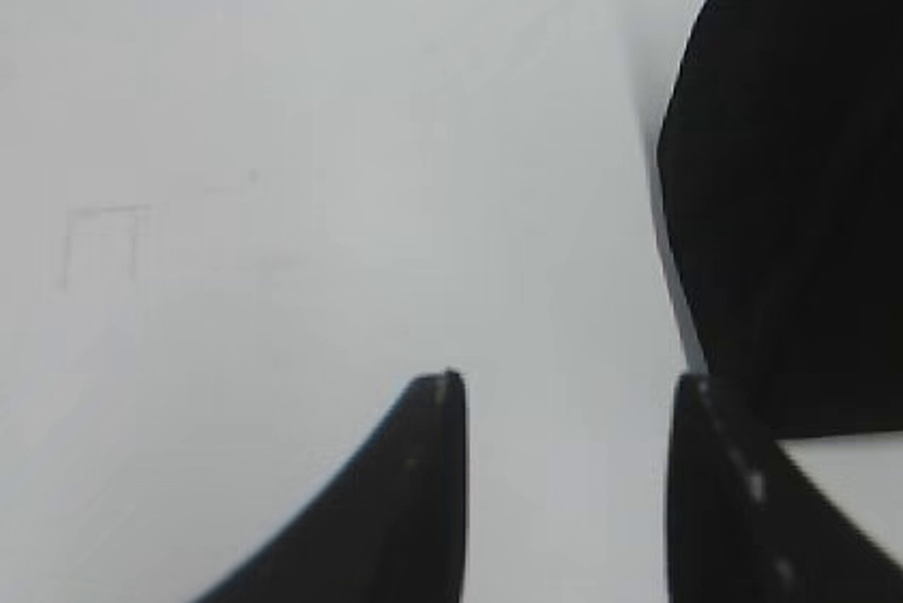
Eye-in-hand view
jaws-to-bag near x=871, y=157 translation: 0.054 metres right / 0.010 metres up / 0.076 metres forward.
